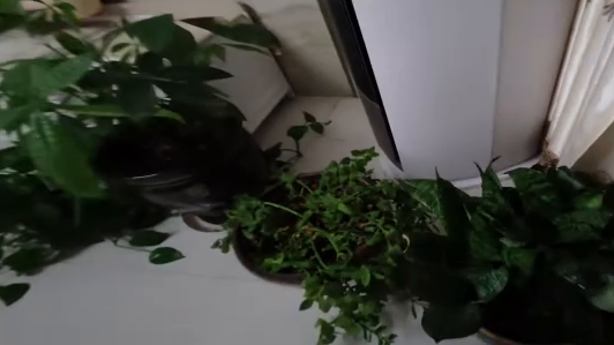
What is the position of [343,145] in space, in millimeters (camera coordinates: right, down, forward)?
(97, -96, 1017)

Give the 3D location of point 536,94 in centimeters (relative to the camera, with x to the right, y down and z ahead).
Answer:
(41.5, -18.7, 56.6)

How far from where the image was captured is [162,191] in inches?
33.71

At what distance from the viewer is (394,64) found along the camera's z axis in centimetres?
50.8

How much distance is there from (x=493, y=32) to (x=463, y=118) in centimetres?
21.6

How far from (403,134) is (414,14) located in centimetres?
31.1

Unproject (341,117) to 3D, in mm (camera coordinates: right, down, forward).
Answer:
(101, -224, 1140)

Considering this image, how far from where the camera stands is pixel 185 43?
0.81m

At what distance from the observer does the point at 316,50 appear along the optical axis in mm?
1059

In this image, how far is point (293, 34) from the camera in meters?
1.07

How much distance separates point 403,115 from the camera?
61.5 centimetres

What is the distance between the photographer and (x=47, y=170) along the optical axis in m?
0.62

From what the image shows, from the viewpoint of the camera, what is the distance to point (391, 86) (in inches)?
21.79

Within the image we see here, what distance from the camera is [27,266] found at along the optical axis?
1.11 m
